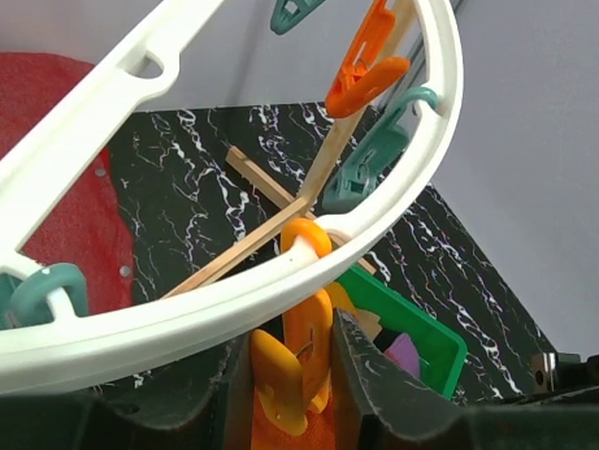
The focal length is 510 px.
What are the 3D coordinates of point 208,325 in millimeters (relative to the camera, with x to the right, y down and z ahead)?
(-17, 19, 96)

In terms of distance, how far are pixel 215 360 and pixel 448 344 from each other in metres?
0.555

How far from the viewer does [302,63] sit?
83.5cm

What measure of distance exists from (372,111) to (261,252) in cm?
43.9

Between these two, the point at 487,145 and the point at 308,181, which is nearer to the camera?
the point at 308,181

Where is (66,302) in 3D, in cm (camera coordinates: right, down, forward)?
(-4.1, 1.4, 8.8)

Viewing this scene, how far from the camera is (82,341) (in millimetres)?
84

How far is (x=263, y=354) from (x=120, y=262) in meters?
0.433

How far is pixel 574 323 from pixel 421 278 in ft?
0.849

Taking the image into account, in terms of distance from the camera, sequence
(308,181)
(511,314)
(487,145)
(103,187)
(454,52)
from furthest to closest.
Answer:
1. (487,145)
2. (511,314)
3. (308,181)
4. (103,187)
5. (454,52)

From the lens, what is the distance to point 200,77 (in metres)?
0.758

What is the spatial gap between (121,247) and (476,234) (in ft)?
1.899

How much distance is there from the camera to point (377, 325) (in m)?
0.619

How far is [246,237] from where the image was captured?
0.618 metres

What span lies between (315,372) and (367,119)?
2.824 ft

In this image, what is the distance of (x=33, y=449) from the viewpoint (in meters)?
0.031

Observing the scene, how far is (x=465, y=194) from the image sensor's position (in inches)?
35.06

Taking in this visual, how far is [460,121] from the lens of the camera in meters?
0.886

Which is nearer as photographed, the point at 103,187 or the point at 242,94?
the point at 103,187

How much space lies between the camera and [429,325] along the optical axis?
0.606 metres

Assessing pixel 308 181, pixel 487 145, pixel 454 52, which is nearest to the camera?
pixel 454 52

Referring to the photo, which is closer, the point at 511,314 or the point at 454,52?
the point at 454,52

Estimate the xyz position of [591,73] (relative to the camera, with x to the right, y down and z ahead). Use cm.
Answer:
(40.1, -20.7, 69.8)
